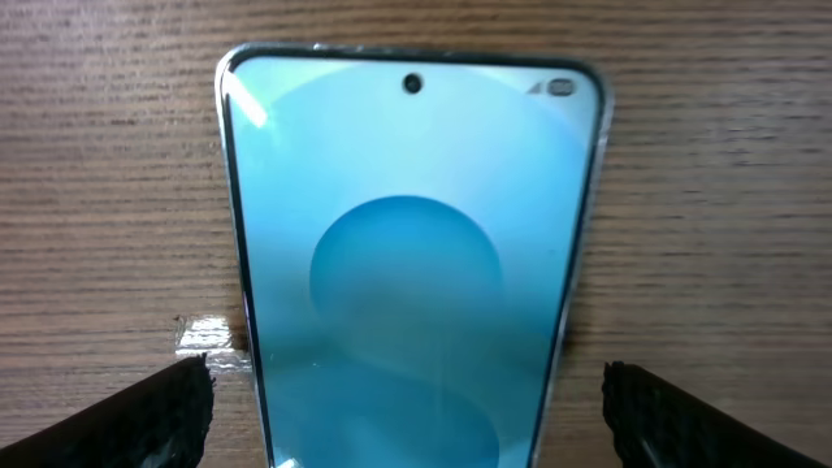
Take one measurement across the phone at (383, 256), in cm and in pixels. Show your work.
Actual size ~ 7.4 cm
Opposite edges: (239, 256), (577, 256)
Apparent size = 577 - 239 = 338 px
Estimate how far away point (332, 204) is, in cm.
8.6
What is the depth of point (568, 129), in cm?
8.1
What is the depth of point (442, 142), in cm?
8.2
